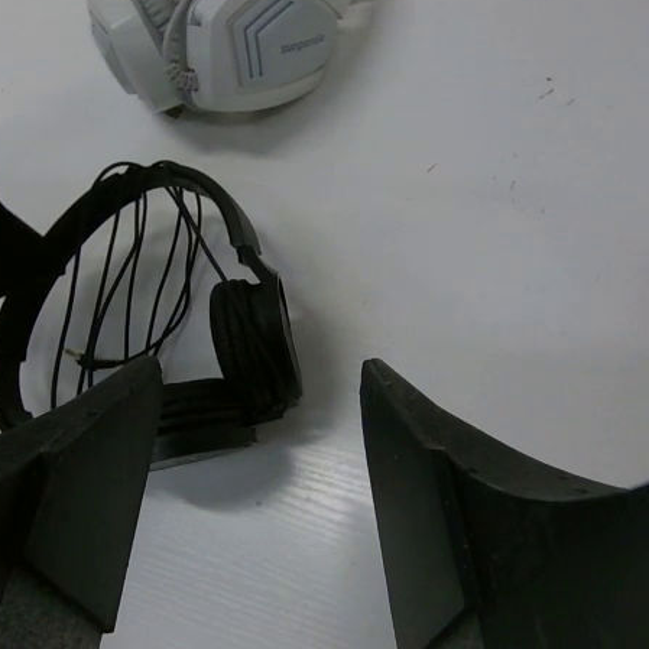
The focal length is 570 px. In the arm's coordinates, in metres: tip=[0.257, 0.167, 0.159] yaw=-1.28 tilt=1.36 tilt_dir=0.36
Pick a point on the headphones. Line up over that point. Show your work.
Headphones: pixel (243, 41)
Where the gripper would land: (365, 471)
Error right in the image: about -0.038 m
Error up in the image: about 0.221 m
Image right, in the arm's axes = (cos(yaw), sin(yaw)) = (cos(-1.28), sin(-1.28)) = (0.287, -0.958)
Image up, in the arm's axes = (-sin(yaw), cos(yaw)) = (0.958, 0.287)
Move = error right * image right + error up * image up = -0.038 * (0.287, -0.958) + 0.221 * (0.958, 0.287) = (0.201, 0.100) m
New position = tip + move = (0.257, 0.167) + (0.201, 0.100) = (0.458, 0.267) m
Distance to move = sqrt(0.201^2 + 0.100^2) = 0.225 m
Already lined up (within 0.02 m)? 0.225 >= 0.02, so no
